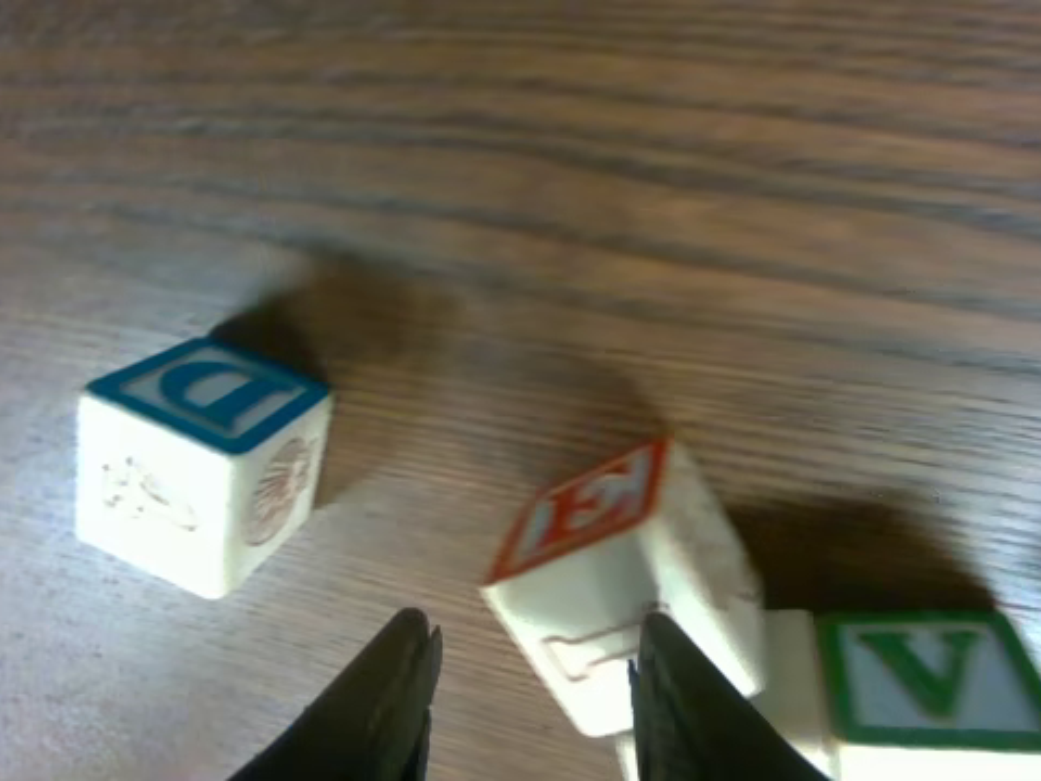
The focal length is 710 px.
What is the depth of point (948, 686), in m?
0.104
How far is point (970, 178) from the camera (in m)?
0.096
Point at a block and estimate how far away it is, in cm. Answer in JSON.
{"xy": [200, 421], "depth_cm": 11.2}
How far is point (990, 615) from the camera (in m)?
0.116
